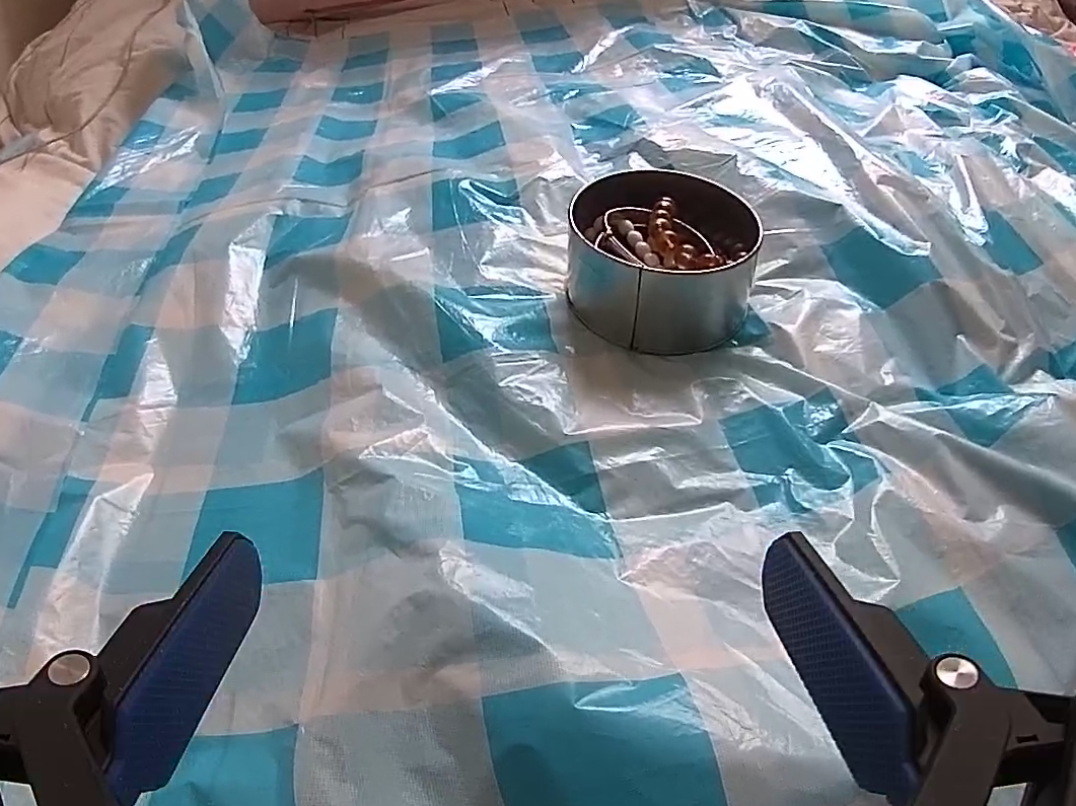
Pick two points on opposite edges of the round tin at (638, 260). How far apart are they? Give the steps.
Real span ~ 9.0 cm
Edge pixels: (568, 259), (756, 264)
Apparent span = sqrt((756 - 568)**2 + (264 - 259)**2) = 188 px
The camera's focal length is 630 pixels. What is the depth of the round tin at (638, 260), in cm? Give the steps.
Depth = focal length * real span / apparent span = 630 * 9.0 / 188 = 30.2 cm
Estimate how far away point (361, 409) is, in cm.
26.4
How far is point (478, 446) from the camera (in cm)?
25.4
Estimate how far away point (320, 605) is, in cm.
19.0
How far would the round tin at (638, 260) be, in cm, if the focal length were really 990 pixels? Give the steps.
Depth = focal length * real span / apparent span = 990 * 9.0 / 188 = 47.4 cm
